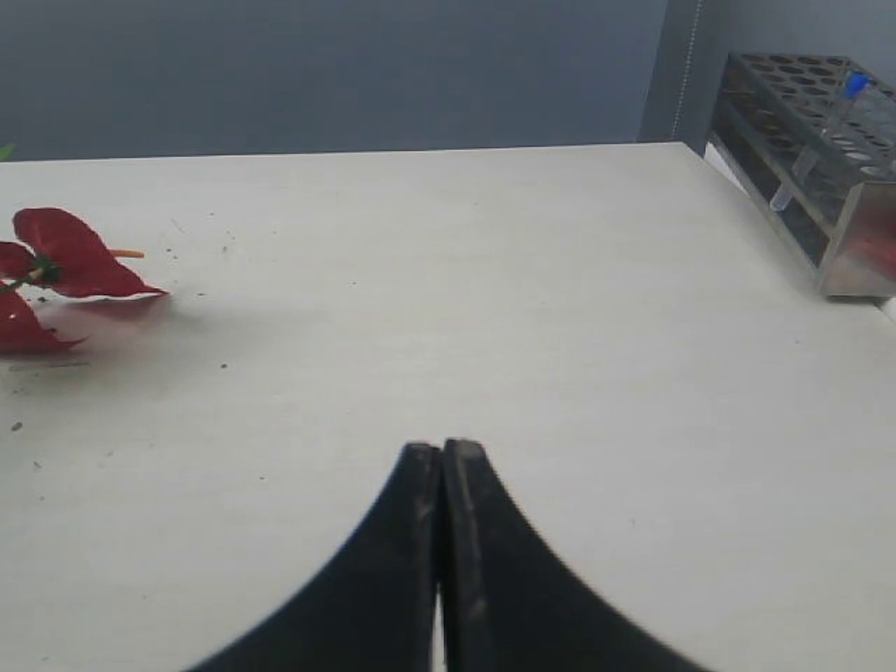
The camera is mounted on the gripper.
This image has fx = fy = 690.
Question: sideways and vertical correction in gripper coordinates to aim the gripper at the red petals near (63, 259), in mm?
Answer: Shift 218 millimeters to the left and 44 millimeters down.

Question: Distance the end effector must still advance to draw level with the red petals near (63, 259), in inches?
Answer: Looks like 11.4 inches.

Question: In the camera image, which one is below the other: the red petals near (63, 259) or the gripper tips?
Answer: In the camera image, the gripper tips are below the red petals near (63, 259).

